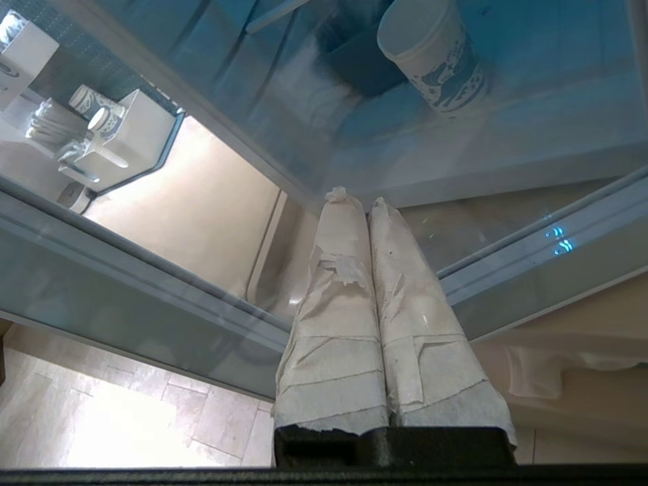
what depth is the cup at column 434, row 57 at
Round it. -> Looks like 35 centimetres.
Need depth of the point at column 569, row 120 from the camera. Round it. -> About 32 centimetres from the camera.
How far is the point at column 246, row 454 from where the picture was taken? Round it. -> The camera is 161 centimetres from the point at column 246, row 454.
Depth to the point at column 385, row 190, please. Round it. -> Roughly 42 centimetres from the viewpoint.
How far is the point at column 522, row 200 from me, looking through this camera? Round it. -> Maybe 37 centimetres.
